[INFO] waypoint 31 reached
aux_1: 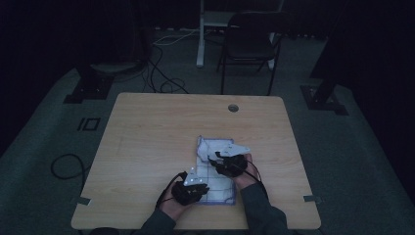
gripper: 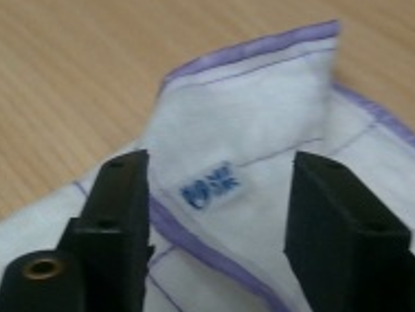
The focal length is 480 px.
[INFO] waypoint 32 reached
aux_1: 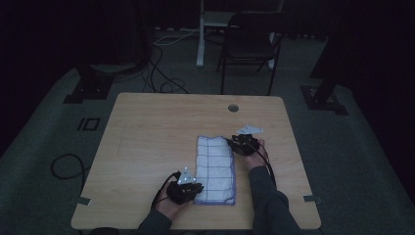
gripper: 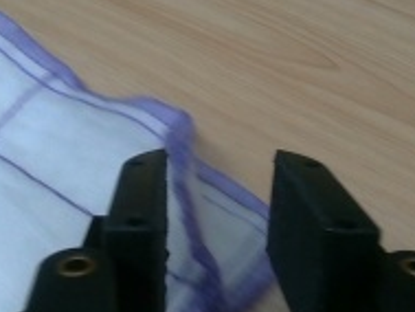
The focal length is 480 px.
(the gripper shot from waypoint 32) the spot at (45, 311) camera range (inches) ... 2.3
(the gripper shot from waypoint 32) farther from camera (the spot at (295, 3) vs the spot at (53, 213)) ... spot at (295, 3)
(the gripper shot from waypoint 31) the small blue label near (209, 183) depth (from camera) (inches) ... 7.2
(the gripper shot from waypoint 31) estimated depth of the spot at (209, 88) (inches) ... 8.2
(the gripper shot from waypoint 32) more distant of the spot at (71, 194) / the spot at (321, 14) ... spot at (321, 14)
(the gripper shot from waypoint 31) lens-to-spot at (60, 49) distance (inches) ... 9.1
